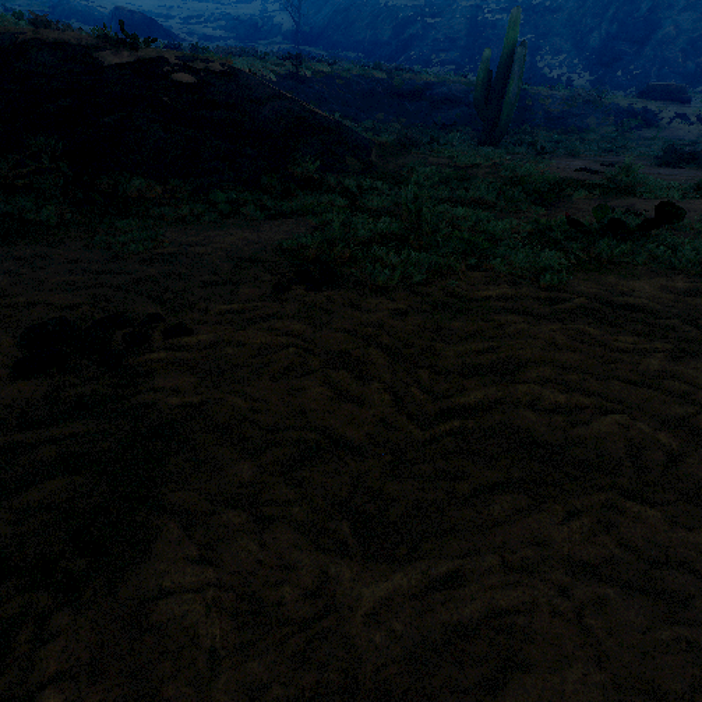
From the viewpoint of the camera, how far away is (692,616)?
1.16m

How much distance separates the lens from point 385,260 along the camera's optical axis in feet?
11.8

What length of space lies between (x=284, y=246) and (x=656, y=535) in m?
3.43

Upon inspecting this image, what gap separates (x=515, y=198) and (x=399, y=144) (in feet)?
19.3

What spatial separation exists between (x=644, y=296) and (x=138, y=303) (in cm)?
336

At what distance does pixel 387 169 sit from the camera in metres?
9.52

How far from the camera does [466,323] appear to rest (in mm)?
2627

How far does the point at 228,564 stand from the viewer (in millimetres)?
1189

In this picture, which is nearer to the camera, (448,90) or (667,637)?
(667,637)

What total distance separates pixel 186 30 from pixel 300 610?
66584 mm

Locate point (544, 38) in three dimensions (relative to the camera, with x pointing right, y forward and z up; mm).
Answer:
(17605, 40099, 28818)

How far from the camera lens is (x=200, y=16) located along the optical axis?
5446cm

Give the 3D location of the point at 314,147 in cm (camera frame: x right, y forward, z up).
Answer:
(-71, 807, 385)

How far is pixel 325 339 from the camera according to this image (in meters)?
2.40

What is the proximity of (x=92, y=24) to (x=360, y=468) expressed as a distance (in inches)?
2370

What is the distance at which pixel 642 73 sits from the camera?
33907 millimetres

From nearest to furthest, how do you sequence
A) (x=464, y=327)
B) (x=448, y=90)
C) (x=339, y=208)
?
(x=464, y=327) → (x=339, y=208) → (x=448, y=90)

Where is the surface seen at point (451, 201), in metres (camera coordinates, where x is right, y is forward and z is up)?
(1.53, 6.87, 2.35)

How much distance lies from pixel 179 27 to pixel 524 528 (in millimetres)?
67668

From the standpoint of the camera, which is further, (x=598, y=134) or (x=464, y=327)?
(x=598, y=134)

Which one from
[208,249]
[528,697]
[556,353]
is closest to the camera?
[528,697]

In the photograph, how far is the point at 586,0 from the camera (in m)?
40.8

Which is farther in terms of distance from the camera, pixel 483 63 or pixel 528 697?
pixel 483 63
